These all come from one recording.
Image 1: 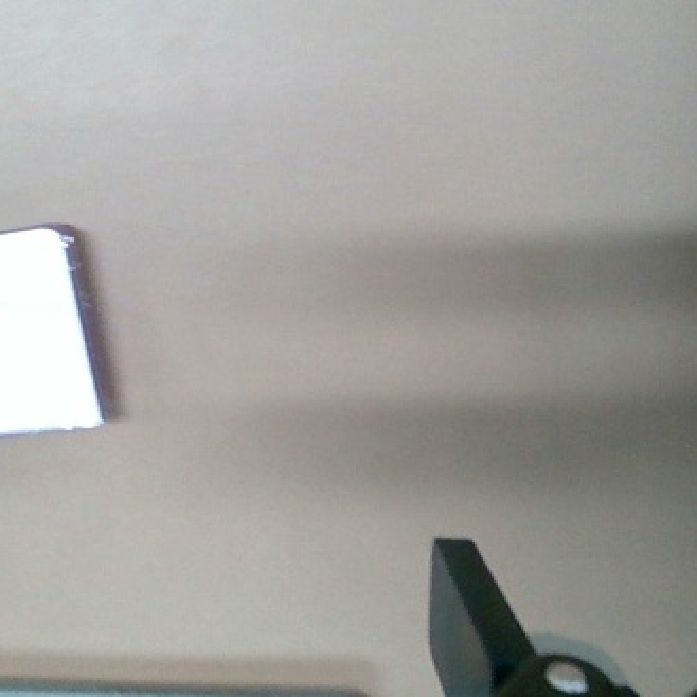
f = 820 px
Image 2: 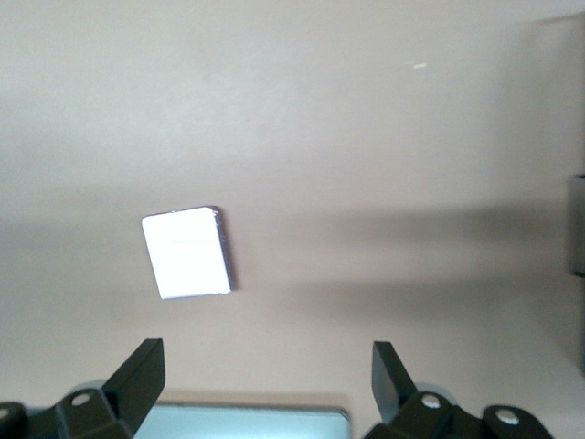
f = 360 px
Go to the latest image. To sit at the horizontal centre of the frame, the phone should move right.
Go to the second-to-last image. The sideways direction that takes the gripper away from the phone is right.
